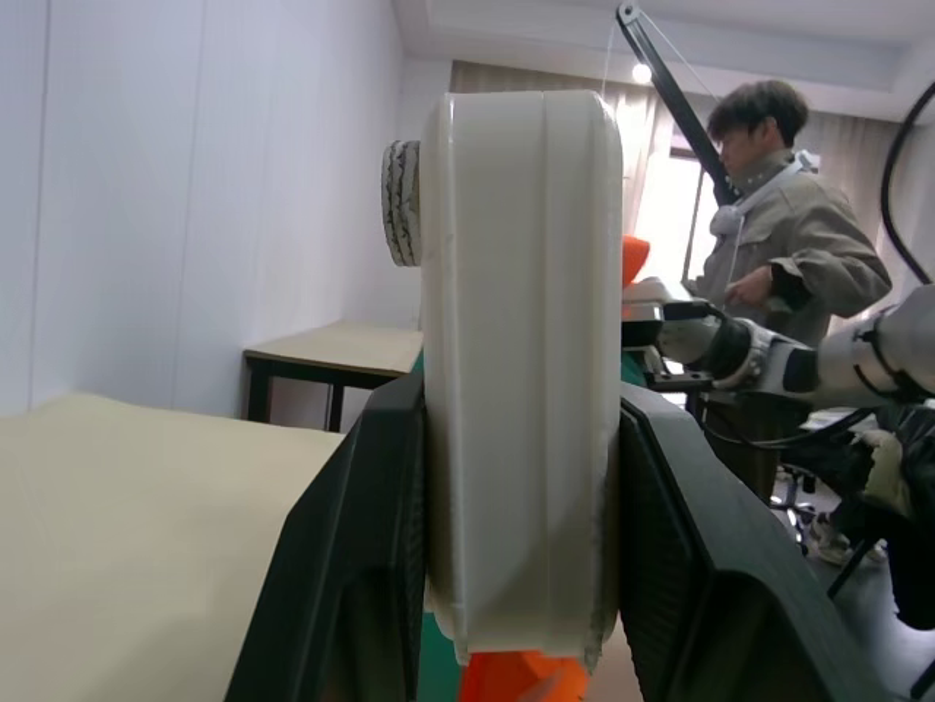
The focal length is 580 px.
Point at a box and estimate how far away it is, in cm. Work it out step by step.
Position in the image: (516, 366)
Edges: (520, 92), (520, 650)
Apparent span = 650 − 92 = 558 px
Actual span ≈ 7.4 cm
Distance = focal length × actual span ÷ apparent span = 580 × 7.4 ÷ 558 = 7.7 cm
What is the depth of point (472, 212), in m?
0.074
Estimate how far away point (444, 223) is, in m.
0.074
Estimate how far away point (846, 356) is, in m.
0.389
